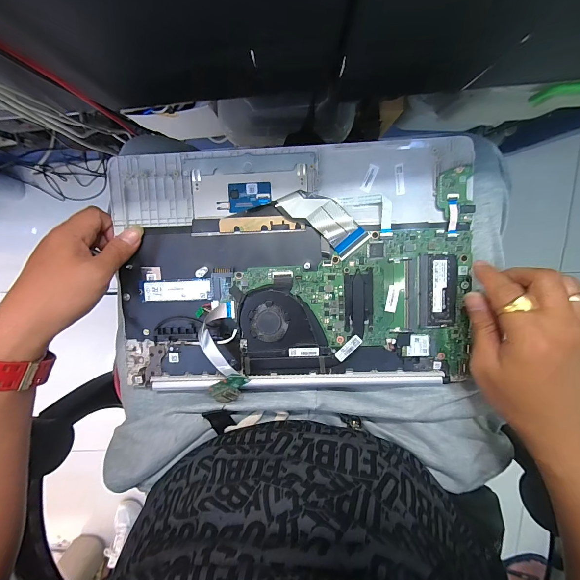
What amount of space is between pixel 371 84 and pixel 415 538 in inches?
23.28

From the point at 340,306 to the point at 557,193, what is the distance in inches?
40.27

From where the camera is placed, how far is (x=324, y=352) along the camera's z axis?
303mm

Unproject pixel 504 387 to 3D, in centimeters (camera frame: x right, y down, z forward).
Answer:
(16.6, 7.5, 23.3)

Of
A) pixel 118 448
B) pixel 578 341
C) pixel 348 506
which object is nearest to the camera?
pixel 578 341

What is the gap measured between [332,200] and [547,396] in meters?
0.228

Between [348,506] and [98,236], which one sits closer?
[348,506]

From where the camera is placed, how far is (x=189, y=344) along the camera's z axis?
30.7cm

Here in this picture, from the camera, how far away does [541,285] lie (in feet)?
0.752

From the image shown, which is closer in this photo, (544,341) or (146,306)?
(544,341)

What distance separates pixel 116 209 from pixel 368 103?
44.4cm

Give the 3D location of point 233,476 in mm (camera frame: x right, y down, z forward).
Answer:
(-49, 159, 254)

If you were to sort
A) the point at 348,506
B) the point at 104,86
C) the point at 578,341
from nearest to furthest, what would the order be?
the point at 578,341 → the point at 348,506 → the point at 104,86

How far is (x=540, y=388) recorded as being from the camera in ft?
0.699

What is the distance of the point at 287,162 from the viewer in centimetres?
29.1

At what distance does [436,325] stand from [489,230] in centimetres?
10.9

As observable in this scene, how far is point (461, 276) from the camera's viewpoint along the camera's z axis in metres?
0.291

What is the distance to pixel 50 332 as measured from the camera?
249 mm

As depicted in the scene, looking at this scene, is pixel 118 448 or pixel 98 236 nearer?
pixel 98 236

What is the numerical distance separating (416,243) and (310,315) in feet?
0.405

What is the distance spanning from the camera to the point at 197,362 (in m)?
0.308

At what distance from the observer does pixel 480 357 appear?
9.82 inches

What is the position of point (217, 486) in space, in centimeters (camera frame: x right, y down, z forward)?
(-6.1, 16.5, 25.0)
